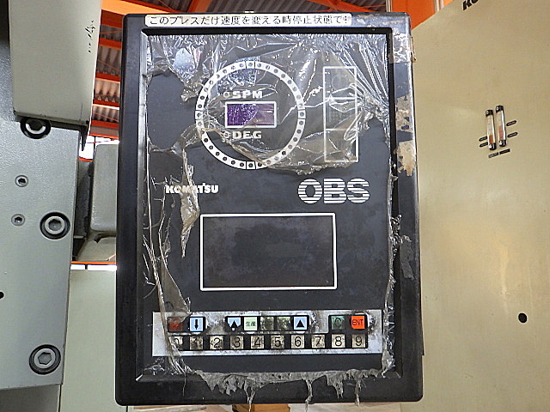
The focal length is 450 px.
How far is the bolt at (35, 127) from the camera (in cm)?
60.7
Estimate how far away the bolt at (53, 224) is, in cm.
60.4
